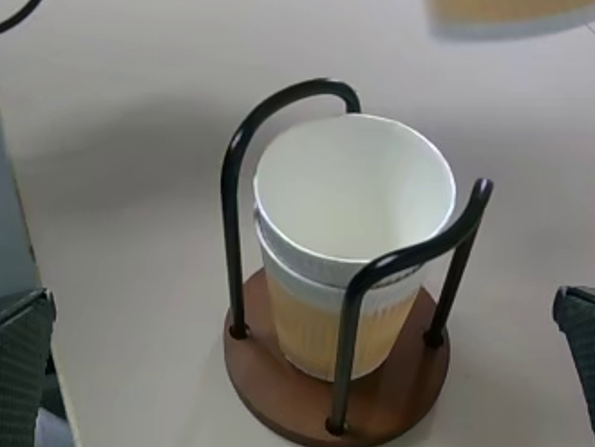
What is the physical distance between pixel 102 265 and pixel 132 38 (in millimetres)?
191

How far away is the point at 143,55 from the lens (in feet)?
1.55

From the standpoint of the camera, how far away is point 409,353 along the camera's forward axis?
326 mm

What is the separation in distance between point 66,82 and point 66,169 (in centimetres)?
7.9

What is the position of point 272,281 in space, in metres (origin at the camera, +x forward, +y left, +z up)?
(0.274, 0.010, -0.022)

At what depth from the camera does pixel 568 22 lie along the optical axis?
0.715ft

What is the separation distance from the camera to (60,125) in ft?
1.40

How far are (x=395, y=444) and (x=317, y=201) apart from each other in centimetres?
11.8

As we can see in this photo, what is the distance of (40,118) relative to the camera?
1.416ft

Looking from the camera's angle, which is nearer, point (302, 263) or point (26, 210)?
point (302, 263)

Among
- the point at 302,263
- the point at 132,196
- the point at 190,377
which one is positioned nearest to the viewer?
the point at 302,263

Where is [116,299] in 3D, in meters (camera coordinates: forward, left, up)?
(0.348, 0.090, -0.038)

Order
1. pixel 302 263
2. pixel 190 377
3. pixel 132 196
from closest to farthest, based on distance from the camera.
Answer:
1. pixel 302 263
2. pixel 190 377
3. pixel 132 196

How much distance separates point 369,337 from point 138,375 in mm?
114

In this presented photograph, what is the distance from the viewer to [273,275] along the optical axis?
0.27 metres

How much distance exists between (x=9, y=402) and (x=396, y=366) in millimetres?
256

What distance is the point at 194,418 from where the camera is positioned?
0.31 meters

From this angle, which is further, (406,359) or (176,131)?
(176,131)

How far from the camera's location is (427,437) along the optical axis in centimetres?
31.1

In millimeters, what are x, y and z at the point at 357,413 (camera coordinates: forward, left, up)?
(307, -25, -81)

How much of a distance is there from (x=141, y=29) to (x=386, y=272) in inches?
13.05

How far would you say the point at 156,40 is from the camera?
482 millimetres

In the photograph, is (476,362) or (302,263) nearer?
(302,263)
